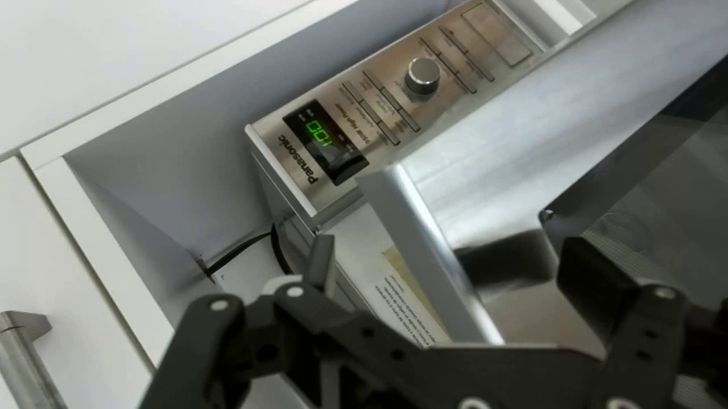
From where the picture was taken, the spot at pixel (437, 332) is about 31.2 cm away.
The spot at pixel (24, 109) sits 29.3 cm from the camera.
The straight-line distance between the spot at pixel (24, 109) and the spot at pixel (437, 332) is 33.5 cm.
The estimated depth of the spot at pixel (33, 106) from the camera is 29.4 cm.
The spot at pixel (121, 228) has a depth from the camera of 29.2 cm.
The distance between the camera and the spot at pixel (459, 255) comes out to 15.8 cm.
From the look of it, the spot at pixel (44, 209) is 26.6 cm from the camera.
